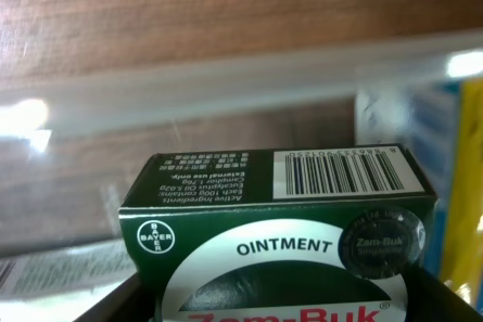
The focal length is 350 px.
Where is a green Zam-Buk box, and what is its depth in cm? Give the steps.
Pixel: (275, 235)
Endpoints: (126, 245), (422, 245)
Apparent span = 422 − 126 = 296 px
Physical span ≈ 5.8 cm
Distance = focal length × physical span ÷ apparent span = 350 × 5.8 ÷ 296 = 6.9 cm
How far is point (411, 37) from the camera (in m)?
0.15
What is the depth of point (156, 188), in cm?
7.1
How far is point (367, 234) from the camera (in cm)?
6.8
